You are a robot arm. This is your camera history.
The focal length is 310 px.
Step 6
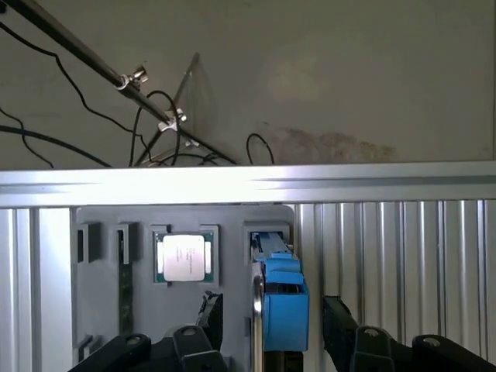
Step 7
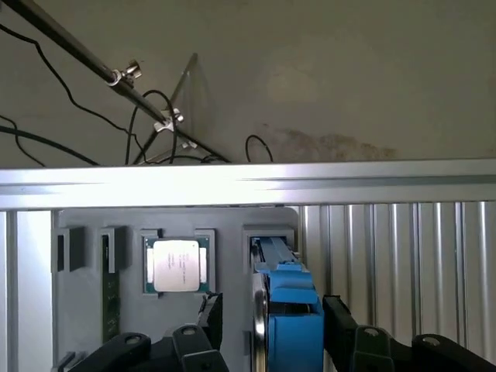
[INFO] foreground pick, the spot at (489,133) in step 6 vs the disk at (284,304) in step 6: The disk at (284,304) in step 6.
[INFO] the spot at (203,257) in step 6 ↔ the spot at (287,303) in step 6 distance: 5.9 inches.
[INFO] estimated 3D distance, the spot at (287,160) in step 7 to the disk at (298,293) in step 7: 40.1 inches.
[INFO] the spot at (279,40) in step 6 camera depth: 45.0 inches.
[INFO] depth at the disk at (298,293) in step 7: 4.1 inches.
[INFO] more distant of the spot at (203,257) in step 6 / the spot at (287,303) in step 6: The spot at (203,257) in step 6.
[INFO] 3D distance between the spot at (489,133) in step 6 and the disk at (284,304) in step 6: 53.4 inches.
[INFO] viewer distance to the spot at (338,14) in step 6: 45.2 inches.
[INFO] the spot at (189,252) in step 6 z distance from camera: 10.8 inches.
